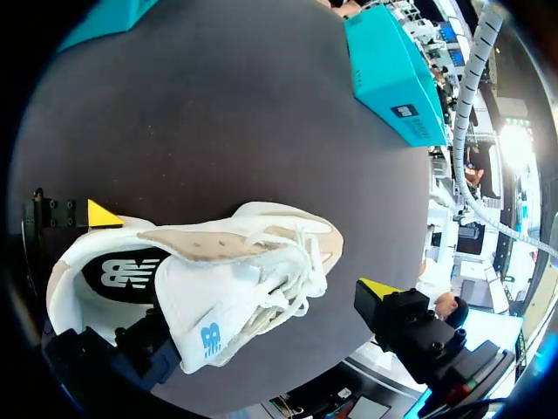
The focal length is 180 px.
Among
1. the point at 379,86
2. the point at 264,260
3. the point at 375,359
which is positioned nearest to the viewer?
the point at 264,260

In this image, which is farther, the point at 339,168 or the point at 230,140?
the point at 339,168

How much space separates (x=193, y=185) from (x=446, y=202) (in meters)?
3.709

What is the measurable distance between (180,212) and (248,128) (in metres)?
0.117

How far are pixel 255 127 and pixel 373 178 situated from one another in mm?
261

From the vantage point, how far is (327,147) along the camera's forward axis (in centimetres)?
26.2

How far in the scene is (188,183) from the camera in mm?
159

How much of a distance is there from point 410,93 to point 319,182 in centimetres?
25.6

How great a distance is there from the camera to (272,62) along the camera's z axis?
0.191m

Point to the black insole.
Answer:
(118, 276)

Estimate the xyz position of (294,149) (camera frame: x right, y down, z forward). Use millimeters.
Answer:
(3, -84, 228)

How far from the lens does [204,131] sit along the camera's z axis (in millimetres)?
161

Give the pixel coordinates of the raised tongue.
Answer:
(208, 326)

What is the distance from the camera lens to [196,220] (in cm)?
16.8

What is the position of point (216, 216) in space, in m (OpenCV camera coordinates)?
(-0.078, 0.001, 0.180)

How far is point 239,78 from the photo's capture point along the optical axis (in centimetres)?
17.0

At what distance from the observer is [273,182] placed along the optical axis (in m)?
0.215

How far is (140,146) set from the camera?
0.404 feet

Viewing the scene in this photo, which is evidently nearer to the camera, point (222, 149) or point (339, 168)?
point (222, 149)
